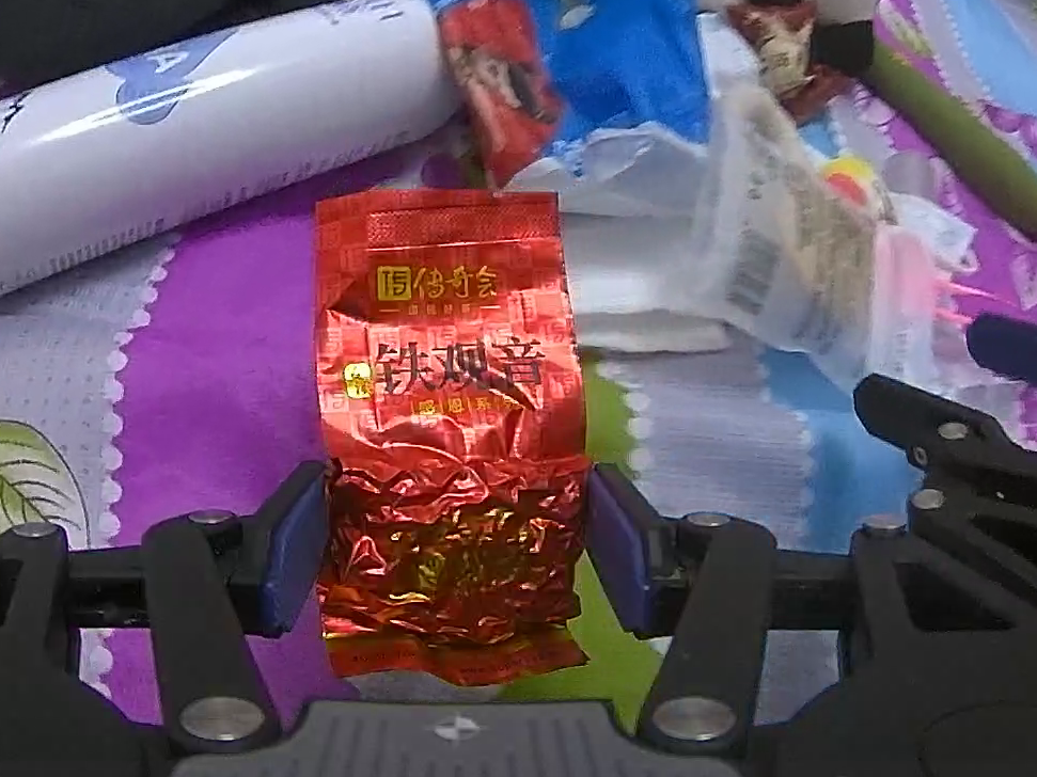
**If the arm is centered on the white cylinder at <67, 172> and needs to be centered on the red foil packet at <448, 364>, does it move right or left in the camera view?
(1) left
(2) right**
2

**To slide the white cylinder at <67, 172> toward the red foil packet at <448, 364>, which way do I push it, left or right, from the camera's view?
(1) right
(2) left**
1

